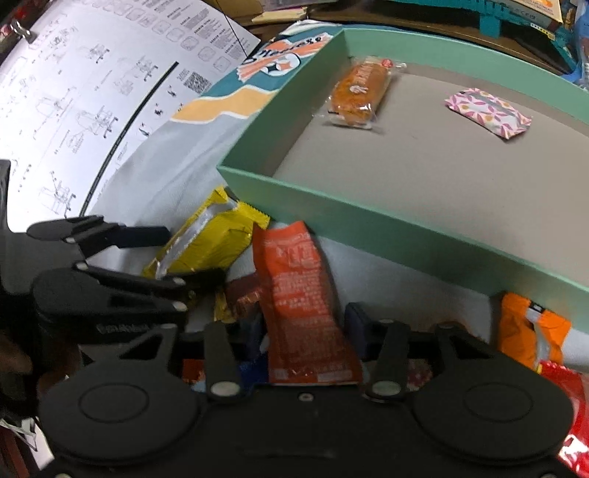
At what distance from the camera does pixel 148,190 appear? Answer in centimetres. 27.6
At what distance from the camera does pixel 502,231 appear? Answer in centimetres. 16.0
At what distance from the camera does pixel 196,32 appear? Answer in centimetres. 43.4
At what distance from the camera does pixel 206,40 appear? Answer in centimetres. 45.2
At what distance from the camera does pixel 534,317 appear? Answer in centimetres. 11.5
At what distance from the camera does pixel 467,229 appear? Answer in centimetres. 16.8
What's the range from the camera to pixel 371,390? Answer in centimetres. 5.5
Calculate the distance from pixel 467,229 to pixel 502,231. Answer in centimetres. 3.0
